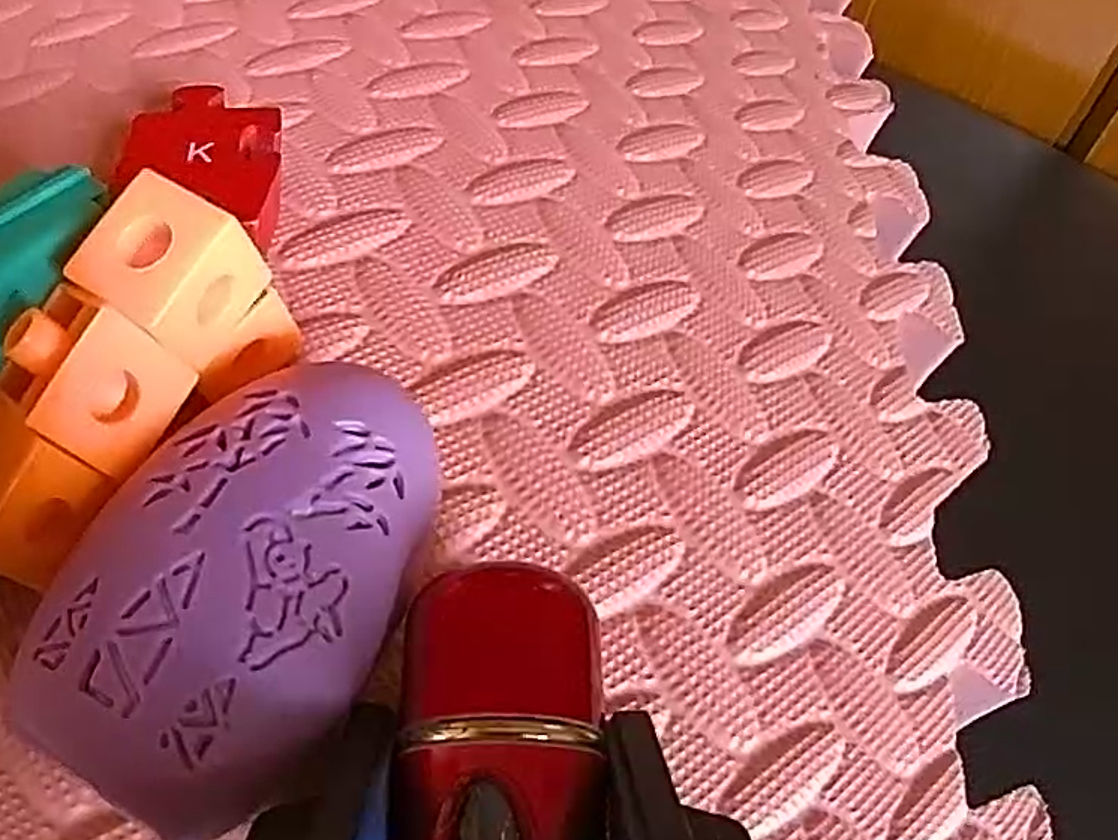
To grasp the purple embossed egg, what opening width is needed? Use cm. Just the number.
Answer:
3.9
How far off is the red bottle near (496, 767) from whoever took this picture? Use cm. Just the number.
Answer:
10.4
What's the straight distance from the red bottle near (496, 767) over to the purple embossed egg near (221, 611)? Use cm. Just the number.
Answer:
3.7
